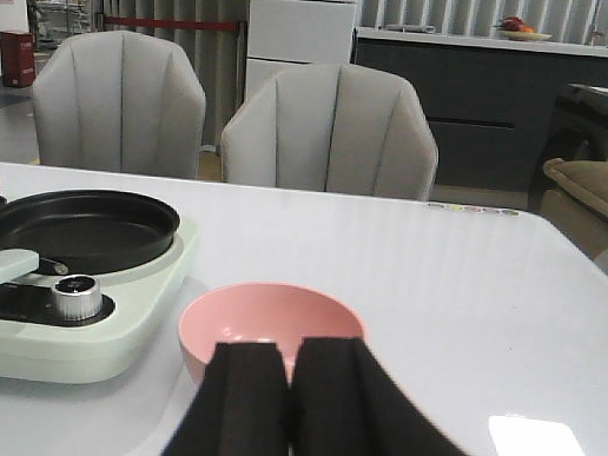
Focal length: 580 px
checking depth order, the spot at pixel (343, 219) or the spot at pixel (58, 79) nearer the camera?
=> the spot at pixel (343, 219)
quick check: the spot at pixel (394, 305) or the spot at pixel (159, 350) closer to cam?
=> the spot at pixel (159, 350)
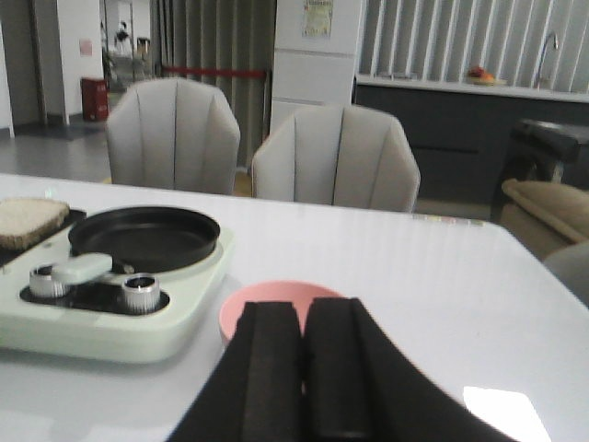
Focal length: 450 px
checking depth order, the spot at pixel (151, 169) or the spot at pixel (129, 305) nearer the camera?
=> the spot at pixel (129, 305)
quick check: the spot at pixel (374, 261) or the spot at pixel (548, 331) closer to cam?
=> the spot at pixel (548, 331)
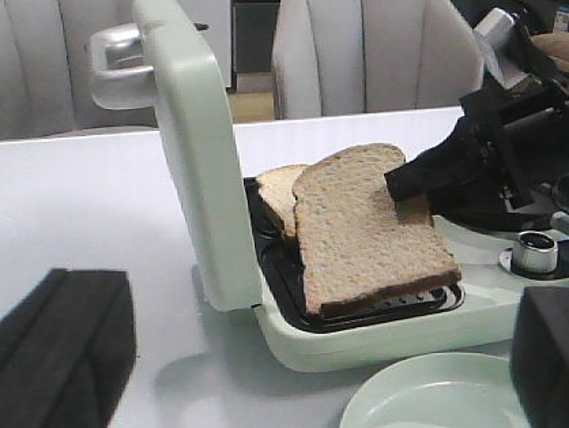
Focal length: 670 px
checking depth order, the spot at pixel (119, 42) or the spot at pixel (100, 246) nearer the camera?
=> the spot at pixel (119, 42)
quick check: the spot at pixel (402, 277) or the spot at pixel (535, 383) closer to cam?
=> the spot at pixel (535, 383)
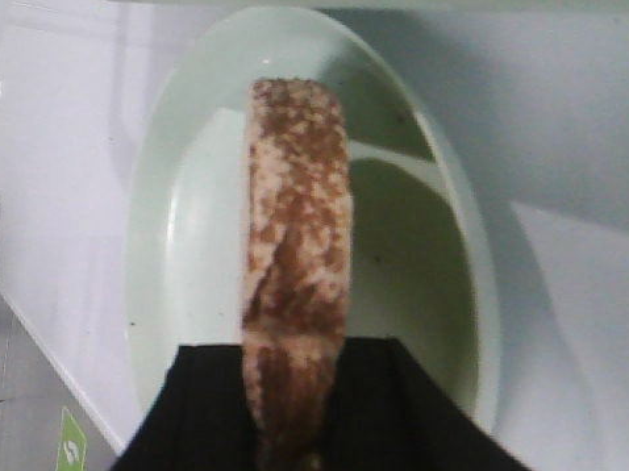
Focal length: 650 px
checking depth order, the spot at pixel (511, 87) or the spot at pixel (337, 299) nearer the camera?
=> the spot at pixel (337, 299)
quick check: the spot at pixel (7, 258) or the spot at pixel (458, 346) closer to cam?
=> the spot at pixel (458, 346)
